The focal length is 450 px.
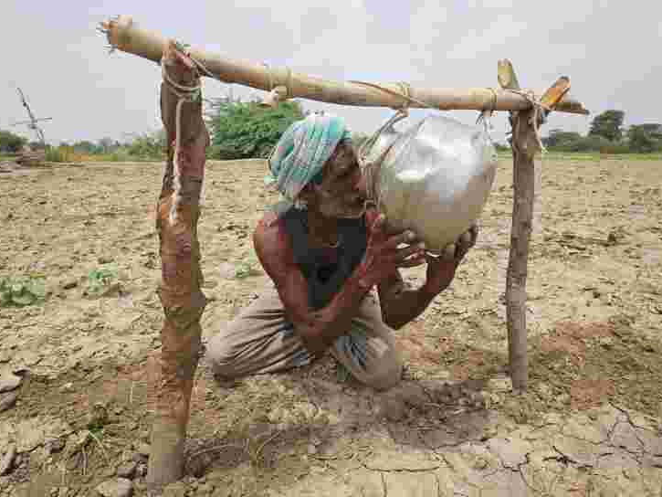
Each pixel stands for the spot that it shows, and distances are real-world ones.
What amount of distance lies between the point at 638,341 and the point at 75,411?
2962mm

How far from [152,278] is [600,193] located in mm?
6966

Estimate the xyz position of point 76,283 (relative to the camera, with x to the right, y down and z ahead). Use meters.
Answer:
(-1.98, 0.27, 3.56)

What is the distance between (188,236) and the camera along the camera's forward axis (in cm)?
152

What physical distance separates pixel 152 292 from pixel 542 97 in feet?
9.37

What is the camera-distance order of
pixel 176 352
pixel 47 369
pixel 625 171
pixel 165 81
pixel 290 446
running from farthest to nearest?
pixel 625 171 > pixel 47 369 > pixel 290 446 > pixel 176 352 > pixel 165 81

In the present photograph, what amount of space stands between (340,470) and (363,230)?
1035 millimetres

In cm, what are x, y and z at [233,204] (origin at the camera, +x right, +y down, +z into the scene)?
(-148, -67, 692)

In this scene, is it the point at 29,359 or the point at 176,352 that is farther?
the point at 29,359

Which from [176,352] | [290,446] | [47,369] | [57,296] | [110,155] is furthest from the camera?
[110,155]

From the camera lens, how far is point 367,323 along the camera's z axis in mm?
2429

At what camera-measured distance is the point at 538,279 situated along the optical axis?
11.6 ft

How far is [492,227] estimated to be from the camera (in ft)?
16.9

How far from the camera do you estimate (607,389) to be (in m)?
2.20

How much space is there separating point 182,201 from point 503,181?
27.8 ft

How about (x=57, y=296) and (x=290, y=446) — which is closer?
(x=290, y=446)

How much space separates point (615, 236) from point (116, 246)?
16.6 ft

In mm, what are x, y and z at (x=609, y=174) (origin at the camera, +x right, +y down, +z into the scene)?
(6092, -1608, 9874)

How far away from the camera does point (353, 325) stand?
246cm

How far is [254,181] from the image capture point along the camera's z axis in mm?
9075

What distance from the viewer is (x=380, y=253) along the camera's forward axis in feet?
5.31

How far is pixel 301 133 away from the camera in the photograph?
5.75ft
